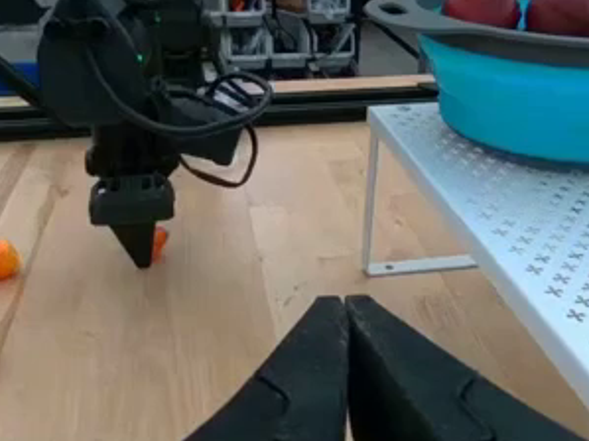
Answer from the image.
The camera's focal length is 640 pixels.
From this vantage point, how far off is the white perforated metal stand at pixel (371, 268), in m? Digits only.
0.517

